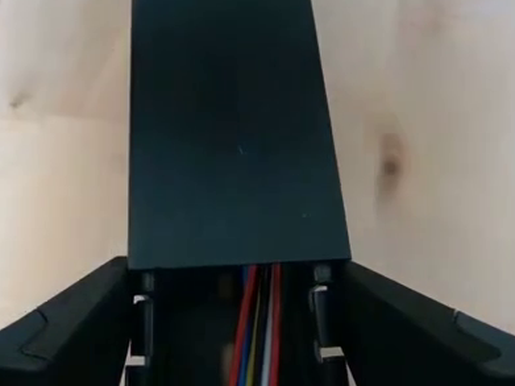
Can you confirm the jaws are lined up with the flat black cover at <233, 121> to within 0.7 inches? Answer in JSON. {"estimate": false}
Say the depth of the flat black cover at <233, 121>. In inches, please. Answer in JSON. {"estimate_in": 4.0}
